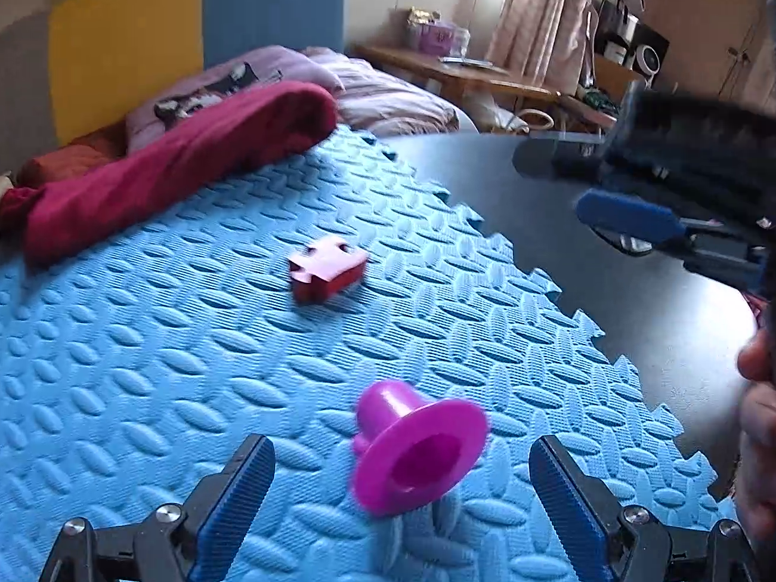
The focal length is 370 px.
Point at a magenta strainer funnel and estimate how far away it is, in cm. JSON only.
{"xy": [448, 429], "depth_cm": 12.4}
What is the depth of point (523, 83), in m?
0.95
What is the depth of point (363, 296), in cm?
21.6
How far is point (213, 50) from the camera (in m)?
0.56
